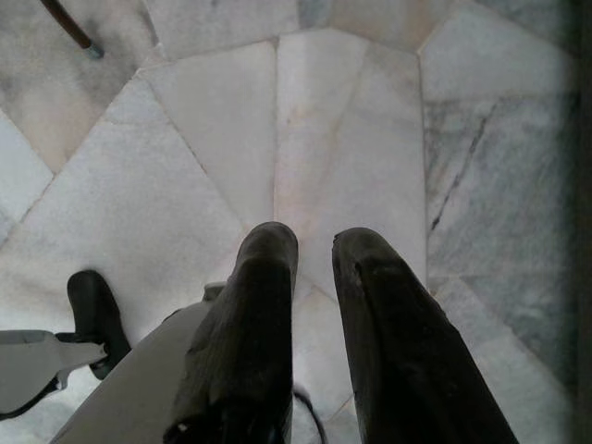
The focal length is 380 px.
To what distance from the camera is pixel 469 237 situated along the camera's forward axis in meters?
0.640

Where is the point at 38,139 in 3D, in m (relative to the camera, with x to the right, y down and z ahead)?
(-0.456, -0.140, 0.660)

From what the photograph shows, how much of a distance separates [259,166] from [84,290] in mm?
368

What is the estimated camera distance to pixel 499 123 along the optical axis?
63.0 centimetres

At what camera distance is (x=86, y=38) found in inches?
23.94

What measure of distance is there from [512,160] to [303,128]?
1.189 ft

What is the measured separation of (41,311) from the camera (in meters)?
0.670

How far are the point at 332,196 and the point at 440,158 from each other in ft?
0.646

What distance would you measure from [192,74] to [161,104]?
0.251 feet

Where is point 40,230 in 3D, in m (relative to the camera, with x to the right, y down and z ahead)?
(-0.456, 0.023, 0.664)

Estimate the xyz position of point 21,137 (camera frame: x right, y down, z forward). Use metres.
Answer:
(-0.486, -0.143, 0.661)

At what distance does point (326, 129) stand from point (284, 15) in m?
0.209

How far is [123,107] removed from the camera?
650 mm

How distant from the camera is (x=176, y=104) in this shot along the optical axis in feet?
2.122

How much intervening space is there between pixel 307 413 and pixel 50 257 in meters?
0.540

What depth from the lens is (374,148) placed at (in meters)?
0.638

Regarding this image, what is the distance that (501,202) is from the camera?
63.5 centimetres

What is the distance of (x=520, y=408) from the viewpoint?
65.1cm
